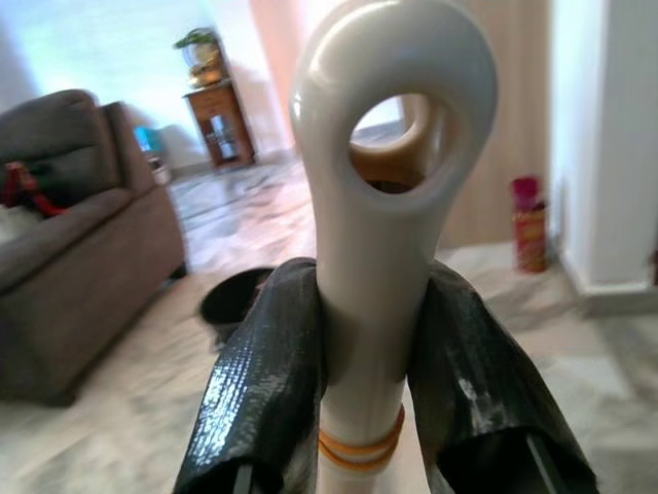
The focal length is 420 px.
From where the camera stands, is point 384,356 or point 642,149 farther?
point 642,149

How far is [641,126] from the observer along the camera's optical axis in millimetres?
872

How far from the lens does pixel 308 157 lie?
2.47 inches

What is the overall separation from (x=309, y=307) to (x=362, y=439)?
4.7 cm

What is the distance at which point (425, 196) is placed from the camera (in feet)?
0.212

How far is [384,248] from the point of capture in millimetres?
65

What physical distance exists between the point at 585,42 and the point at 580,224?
1.451 feet

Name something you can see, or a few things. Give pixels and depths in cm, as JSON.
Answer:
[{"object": "broom handle", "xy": [386, 154], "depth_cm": 7.4}]

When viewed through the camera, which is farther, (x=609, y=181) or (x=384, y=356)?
(x=609, y=181)

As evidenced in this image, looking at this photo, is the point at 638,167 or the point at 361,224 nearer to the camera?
the point at 361,224

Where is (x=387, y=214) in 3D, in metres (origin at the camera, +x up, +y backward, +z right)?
(0.005, -0.063, 0.008)

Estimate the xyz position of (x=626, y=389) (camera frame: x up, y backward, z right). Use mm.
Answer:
(-317, -918, 643)

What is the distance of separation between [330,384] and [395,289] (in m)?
0.031

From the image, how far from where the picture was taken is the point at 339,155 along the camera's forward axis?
6.1 cm

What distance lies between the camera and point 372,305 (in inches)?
2.83

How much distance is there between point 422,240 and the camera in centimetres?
6.7

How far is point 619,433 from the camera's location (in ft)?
2.775
